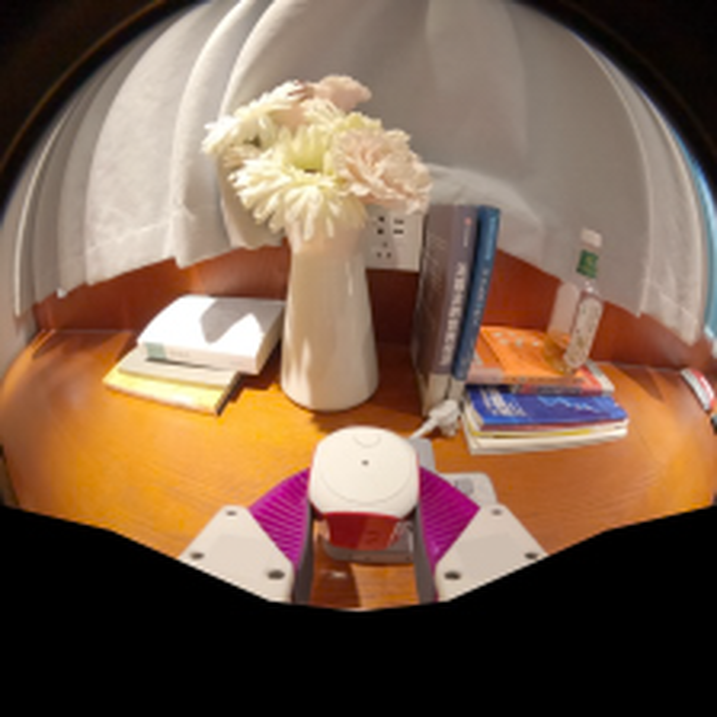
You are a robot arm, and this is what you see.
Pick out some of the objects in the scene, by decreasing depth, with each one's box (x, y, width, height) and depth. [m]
1. white thick book: [138, 294, 147, 81], 0.358 m
2. orange book: [467, 326, 148, 68], 0.357 m
3. white power plug: [365, 208, 61, 64], 0.348 m
4. yellow book: [102, 365, 138, 48], 0.316 m
5. blue paperback book: [467, 384, 160, 45], 0.302 m
6. white vase: [282, 230, 96, 183], 0.296 m
7. white power plug: [410, 400, 51, 39], 0.287 m
8. clear glass bottle: [544, 230, 61, 145], 0.262 m
9. gray upright book: [410, 205, 67, 211], 0.233 m
10. blue upright book: [448, 205, 51, 195], 0.201 m
11. flower: [202, 77, 230, 163], 0.176 m

